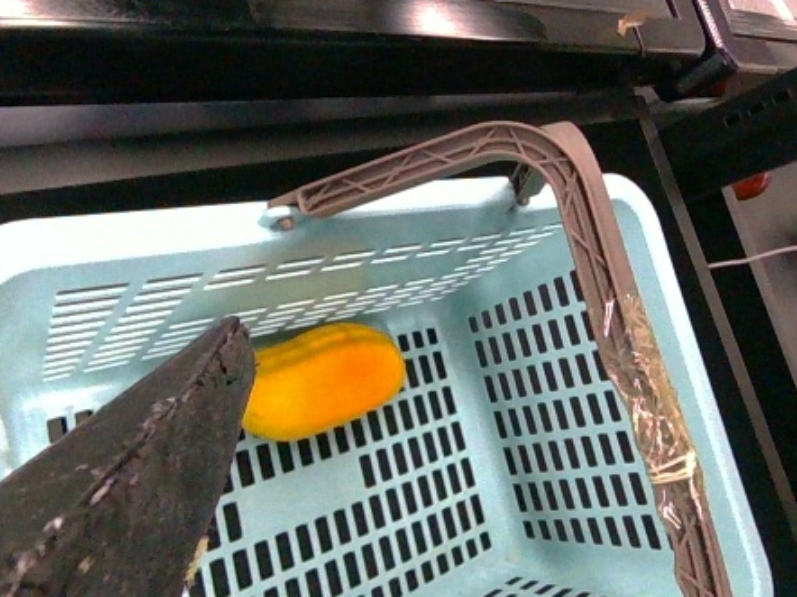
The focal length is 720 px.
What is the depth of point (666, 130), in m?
0.748
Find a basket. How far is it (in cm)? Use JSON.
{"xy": [493, 349], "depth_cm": 55.6}
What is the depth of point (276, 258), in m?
0.316
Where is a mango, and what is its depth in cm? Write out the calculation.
Pixel: (321, 381)
Edge pixels: (302, 332), (336, 426)
Size in the image = sqrt((336 - 302)**2 + (426 - 332)**2) = 100 px
Actual size ~ 6.2 cm
Distance from the camera = focal length * actual size / size in the image = 720 * 6.2 / 100 = 44.6 cm
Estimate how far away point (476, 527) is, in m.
0.538
